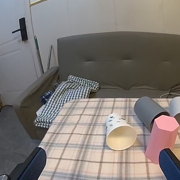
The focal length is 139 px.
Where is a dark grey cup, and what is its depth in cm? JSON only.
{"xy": [146, 111], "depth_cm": 36.1}
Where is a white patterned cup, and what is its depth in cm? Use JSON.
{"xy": [120, 134], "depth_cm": 33.2}
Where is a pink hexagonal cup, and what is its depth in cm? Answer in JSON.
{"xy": [162, 138], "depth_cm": 24.7}
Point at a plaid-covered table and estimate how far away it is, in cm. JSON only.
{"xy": [84, 165], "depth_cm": 29.6}
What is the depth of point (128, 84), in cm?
106.9
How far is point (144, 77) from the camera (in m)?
1.02
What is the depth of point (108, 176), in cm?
26.6
